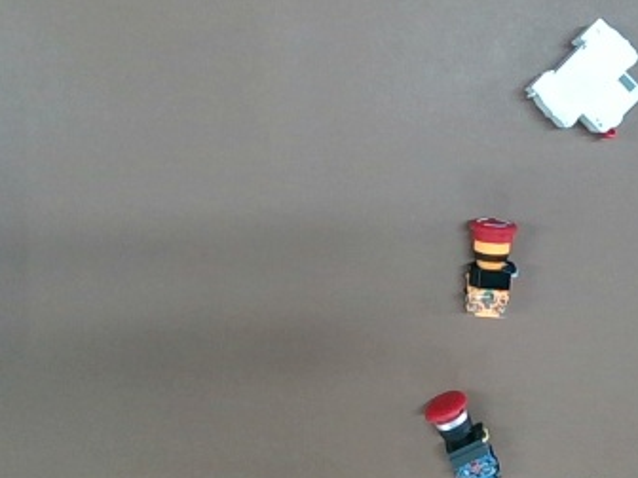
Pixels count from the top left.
Find the depth of the spot at pixel (373,416). Answer in mm. Tell me briefly.
I'd estimate 632 millimeters.

From this vantage point, how far off is the spot at pixel (526,312) in mm? Tell me briefly.
I'd say 602 millimeters.

Can you tell if the spot at pixel (608,281) is more than 400 millimeters away from the camera?
Yes.

Work out how far the spot at pixel (526,312) is from the spot at pixel (99,162). Answer in mm. Tell me briefly.
Approximately 376 millimeters.

please estimate depth for the spot at pixel (99,162)
Answer in mm. Tell me briefly.
Its depth is about 628 millimeters.

